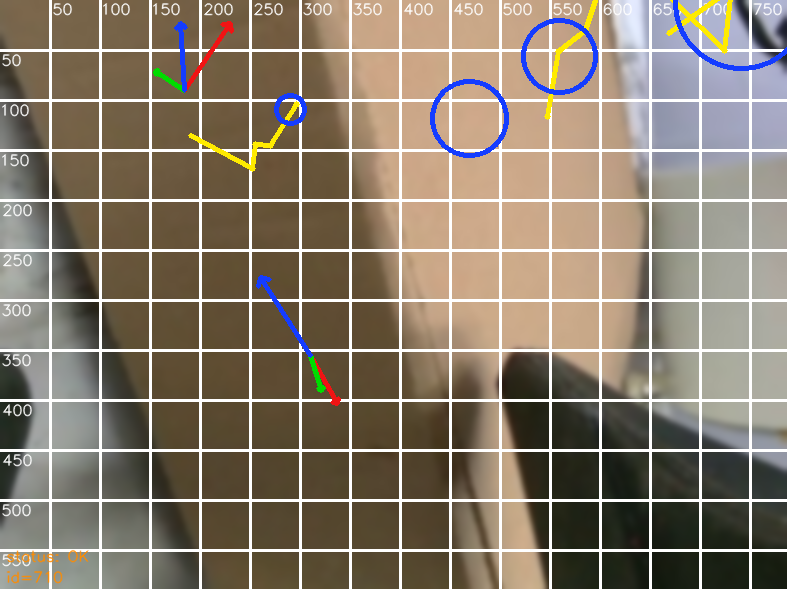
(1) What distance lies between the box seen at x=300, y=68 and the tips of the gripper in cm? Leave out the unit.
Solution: 5.7
